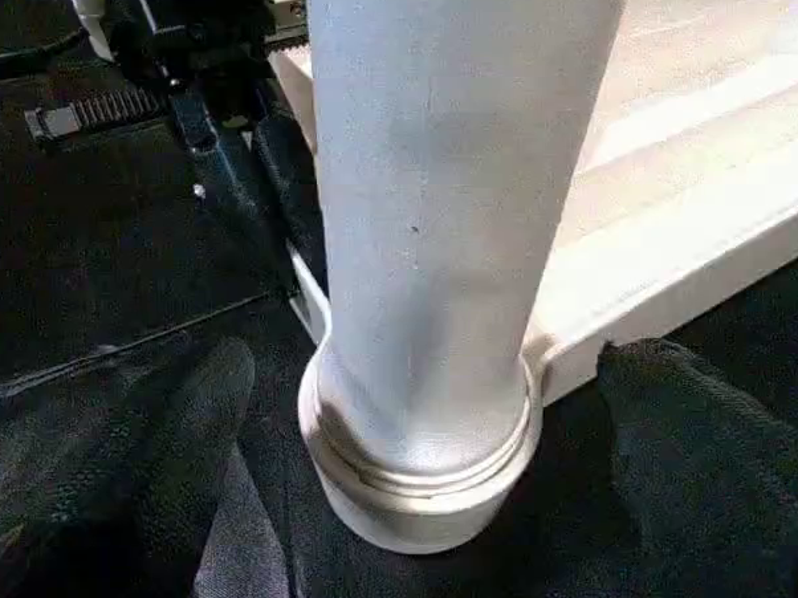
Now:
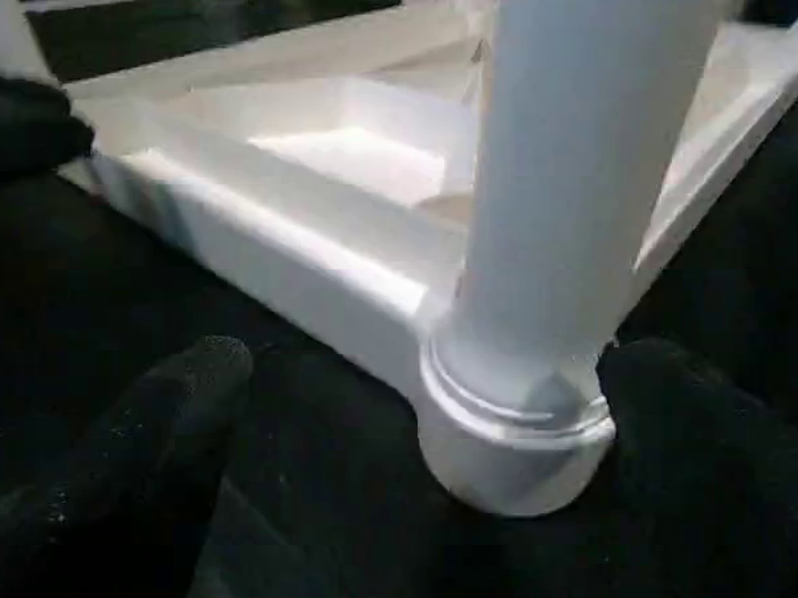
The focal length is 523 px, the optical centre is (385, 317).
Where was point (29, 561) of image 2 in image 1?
on the gripper
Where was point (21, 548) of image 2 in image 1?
on the gripper
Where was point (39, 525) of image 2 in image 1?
on the gripper
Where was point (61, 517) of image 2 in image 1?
on the gripper
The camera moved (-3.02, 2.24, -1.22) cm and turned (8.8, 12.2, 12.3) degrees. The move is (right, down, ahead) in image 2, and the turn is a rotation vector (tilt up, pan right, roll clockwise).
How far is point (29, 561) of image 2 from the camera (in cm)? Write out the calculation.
In image 1: it moves with the camera, so can't triangulate
Depth by eye ≈ 5.2 cm
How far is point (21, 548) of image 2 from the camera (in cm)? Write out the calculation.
In image 1: it moves with the camera, so can't triangulate
Depth by eye ≈ 5.2 cm
